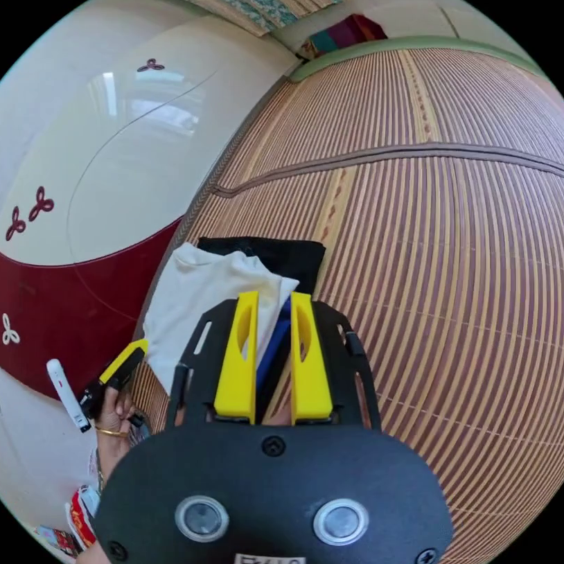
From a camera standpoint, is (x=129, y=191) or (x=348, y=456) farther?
(x=129, y=191)

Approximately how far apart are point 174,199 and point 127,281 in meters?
0.262

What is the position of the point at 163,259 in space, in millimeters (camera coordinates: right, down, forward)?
(-317, -65, 460)

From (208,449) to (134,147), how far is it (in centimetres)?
67.7

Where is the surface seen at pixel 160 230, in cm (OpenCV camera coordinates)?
(-32.9, -14.7, 45.9)

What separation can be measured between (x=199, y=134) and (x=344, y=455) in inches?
29.40

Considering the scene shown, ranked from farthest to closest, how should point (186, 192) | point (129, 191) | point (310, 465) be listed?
point (186, 192) → point (129, 191) → point (310, 465)

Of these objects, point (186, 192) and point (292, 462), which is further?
point (186, 192)

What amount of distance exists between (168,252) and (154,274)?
75mm

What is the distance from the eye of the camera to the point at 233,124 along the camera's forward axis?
53.4 centimetres

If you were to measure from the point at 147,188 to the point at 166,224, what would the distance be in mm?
122

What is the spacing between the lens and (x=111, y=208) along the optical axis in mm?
366

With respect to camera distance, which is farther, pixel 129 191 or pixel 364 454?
pixel 129 191

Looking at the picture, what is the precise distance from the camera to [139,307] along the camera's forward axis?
1.463 ft

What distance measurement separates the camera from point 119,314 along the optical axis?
0.401 m

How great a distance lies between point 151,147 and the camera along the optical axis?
16.05 inches

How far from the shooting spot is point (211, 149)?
51.5 centimetres

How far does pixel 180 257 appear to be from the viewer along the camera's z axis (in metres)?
0.352

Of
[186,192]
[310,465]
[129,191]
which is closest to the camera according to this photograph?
[310,465]

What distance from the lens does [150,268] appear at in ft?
1.489

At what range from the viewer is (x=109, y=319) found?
38.1 centimetres

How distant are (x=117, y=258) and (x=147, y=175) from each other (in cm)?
24.3

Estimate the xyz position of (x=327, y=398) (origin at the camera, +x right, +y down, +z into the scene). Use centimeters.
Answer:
(1.7, 4.1, 6.1)
